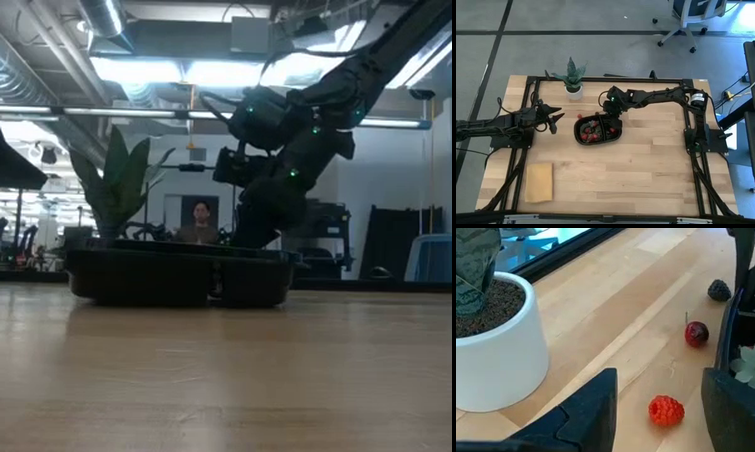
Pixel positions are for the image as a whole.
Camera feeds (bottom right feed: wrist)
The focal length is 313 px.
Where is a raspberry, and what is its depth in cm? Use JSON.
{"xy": [666, 409], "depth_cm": 23.0}
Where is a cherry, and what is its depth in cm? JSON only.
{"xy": [697, 333], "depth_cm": 29.7}
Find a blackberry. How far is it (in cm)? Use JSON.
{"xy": [719, 291], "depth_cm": 35.5}
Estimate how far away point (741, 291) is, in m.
0.296
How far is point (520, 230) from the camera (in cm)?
157.1
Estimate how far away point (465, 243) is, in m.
0.176
